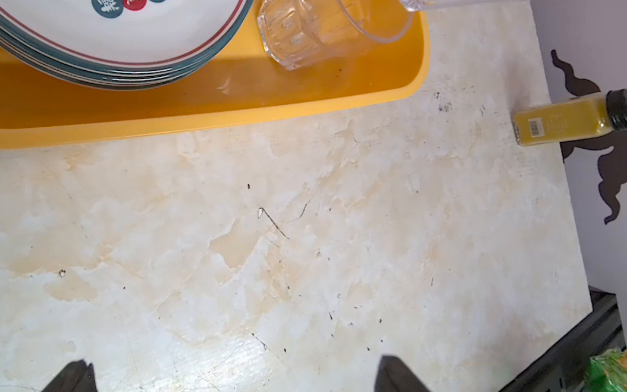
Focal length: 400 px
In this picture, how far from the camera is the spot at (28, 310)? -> About 20.1 centimeters
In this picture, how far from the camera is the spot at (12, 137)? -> About 14.0 centimeters
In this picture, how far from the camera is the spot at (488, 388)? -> About 48.9 centimeters
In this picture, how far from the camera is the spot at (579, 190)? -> About 71.9 centimeters
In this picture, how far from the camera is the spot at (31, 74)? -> About 20.0 centimeters
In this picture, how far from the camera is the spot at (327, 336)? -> About 34.5 centimeters
